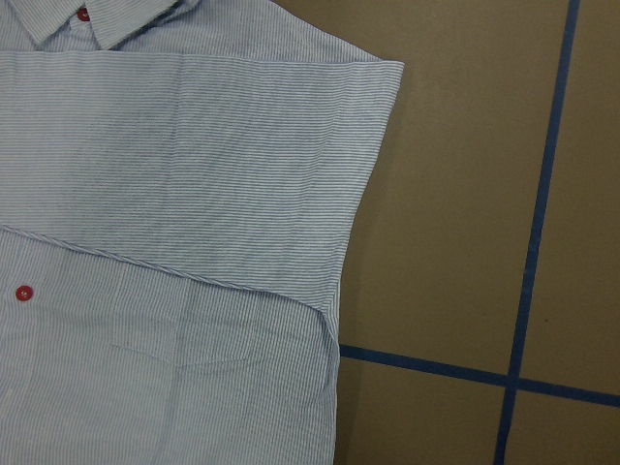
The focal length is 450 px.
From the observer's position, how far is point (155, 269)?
359mm

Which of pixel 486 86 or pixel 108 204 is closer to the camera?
pixel 108 204

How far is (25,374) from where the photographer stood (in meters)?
0.358

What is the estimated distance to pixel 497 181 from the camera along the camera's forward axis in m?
0.393

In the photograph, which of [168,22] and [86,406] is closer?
[86,406]

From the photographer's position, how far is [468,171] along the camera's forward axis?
1.286ft

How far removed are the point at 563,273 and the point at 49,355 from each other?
43.6cm

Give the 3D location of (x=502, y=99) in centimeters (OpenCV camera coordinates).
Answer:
(17.0, -11.7, 39.8)

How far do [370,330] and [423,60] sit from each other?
0.241 metres

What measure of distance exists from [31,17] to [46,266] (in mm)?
209

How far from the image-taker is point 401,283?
38.1cm

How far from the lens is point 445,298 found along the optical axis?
0.382 meters

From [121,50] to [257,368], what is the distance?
0.957ft

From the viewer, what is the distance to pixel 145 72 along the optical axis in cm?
37.8

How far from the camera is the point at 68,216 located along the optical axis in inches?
14.33

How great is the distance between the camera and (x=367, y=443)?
0.370m

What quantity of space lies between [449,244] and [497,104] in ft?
0.438

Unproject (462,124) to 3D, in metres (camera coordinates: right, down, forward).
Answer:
(0.133, -0.094, 0.395)

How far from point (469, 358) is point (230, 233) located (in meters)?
0.227

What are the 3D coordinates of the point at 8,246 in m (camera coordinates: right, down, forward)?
(-0.245, 0.013, 0.361)
